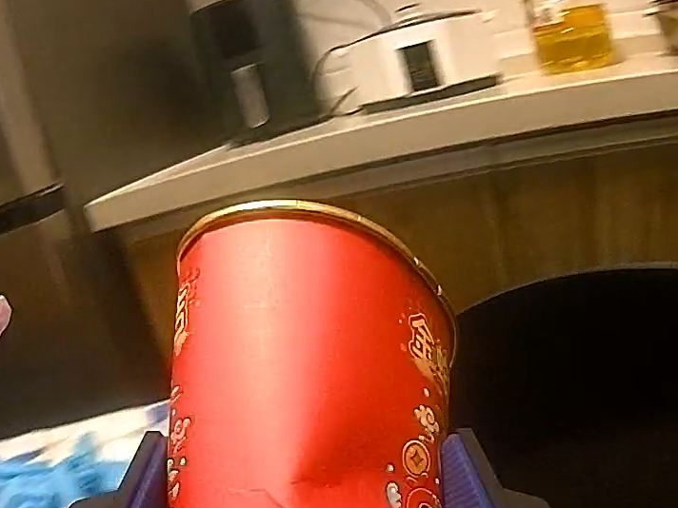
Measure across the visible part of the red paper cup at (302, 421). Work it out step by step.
Real span: about 5.7 cm
Edges: (170, 414), (446, 430)
Span in pixels = sqrt((446 - 170)^2 + (430 - 414)^2) = 276 px
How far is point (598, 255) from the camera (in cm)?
72.0
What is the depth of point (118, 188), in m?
1.01
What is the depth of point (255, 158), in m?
0.81
